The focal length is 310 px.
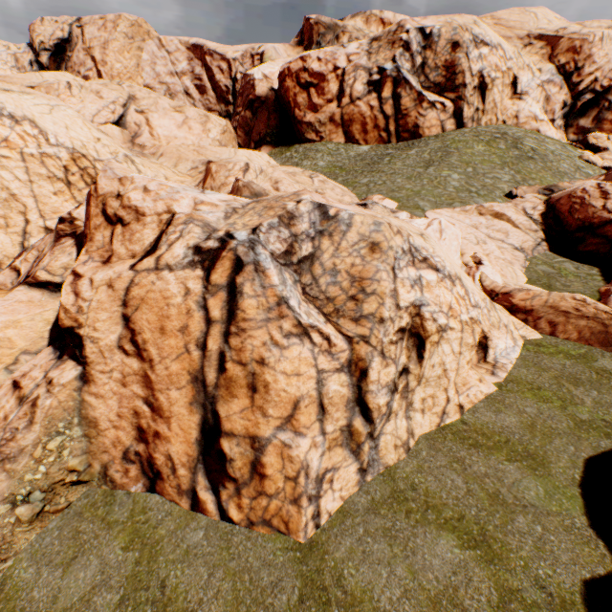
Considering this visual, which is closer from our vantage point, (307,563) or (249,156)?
(307,563)

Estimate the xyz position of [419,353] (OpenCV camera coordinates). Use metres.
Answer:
(3.54, 1.48, 9.55)

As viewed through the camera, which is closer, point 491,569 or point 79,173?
point 491,569

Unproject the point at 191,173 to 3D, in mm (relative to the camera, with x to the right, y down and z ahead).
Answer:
(-9937, -11517, 26609)

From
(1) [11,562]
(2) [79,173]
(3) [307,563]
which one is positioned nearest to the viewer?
(3) [307,563]

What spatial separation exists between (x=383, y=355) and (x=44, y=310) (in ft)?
42.3

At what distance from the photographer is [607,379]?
1116 cm

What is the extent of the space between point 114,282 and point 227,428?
5723 mm

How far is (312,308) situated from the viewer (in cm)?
924

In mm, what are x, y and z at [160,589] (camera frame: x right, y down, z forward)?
(-3505, 6815, 7355)

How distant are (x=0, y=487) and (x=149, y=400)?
4035 millimetres

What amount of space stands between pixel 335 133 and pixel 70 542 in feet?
158

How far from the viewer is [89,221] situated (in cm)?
1163

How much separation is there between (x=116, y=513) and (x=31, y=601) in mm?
2197

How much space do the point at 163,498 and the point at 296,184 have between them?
21325 mm

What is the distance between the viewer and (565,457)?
29.2ft

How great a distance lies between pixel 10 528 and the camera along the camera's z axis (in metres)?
8.23

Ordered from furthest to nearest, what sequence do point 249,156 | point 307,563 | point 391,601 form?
point 249,156 > point 307,563 > point 391,601

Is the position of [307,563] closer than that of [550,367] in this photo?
Yes

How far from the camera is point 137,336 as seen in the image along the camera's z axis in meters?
9.30

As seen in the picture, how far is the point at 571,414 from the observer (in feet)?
33.2

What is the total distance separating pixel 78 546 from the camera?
832 cm

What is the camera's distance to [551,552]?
7027 millimetres
